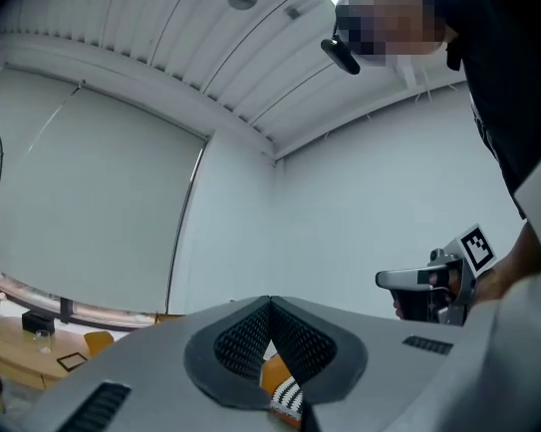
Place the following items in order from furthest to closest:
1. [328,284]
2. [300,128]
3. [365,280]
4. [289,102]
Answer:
[300,128] > [289,102] > [328,284] > [365,280]

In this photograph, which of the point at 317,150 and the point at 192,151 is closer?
the point at 192,151

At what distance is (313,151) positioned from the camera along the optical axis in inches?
62.11

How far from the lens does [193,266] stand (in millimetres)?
1092

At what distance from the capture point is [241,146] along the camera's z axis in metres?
1.57

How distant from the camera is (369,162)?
3.699 ft

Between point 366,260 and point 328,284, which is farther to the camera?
point 328,284

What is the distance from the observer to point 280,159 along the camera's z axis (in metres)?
1.87

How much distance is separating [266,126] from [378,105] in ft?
3.93

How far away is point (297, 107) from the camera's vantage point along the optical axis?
4.486 feet

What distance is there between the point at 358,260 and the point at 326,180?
0.78m

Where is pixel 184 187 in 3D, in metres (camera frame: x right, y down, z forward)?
(-0.791, -0.266, 1.276)

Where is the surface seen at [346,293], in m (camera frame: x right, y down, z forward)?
(0.586, 0.597, 1.007)

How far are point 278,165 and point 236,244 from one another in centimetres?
112.0

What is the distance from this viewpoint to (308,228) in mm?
1396

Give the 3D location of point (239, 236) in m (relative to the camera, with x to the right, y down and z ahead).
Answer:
(-0.296, 0.195, 1.412)

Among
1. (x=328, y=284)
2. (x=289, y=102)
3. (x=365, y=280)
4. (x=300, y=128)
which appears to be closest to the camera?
(x=365, y=280)

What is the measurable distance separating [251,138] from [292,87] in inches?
26.67

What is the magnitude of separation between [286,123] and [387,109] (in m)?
1.07

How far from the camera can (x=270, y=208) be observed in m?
1.73

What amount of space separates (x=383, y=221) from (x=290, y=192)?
977 mm

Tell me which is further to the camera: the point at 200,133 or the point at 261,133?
the point at 261,133

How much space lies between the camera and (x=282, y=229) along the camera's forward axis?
160.3cm
